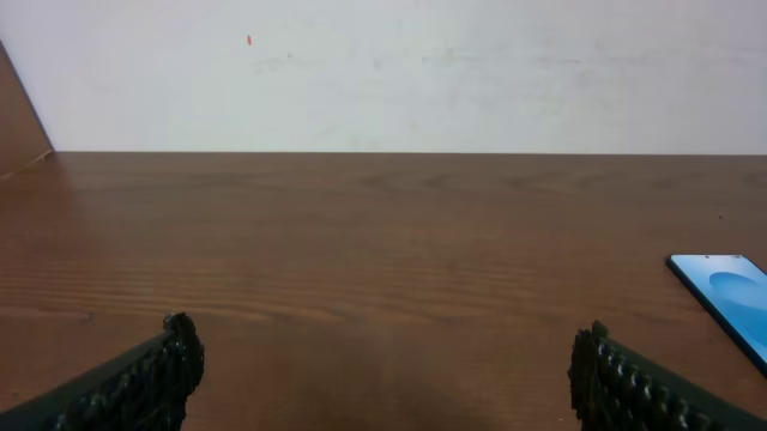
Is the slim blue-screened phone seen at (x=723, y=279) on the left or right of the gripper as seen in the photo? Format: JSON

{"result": "right"}

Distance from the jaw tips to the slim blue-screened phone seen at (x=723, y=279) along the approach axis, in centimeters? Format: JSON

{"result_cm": 21.8}

